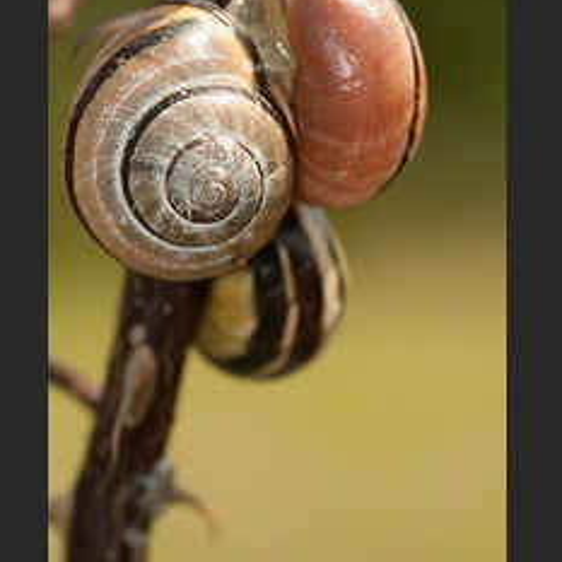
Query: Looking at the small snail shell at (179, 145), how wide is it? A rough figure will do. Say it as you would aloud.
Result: Seventeen millimetres.
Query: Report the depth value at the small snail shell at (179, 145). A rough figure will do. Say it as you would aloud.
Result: One hundred twenty-three millimetres.
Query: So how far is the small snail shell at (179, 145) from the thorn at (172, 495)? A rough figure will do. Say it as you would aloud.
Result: Thirty-five millimetres.
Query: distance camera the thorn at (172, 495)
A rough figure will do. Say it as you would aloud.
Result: One hundred forty-two millimetres.
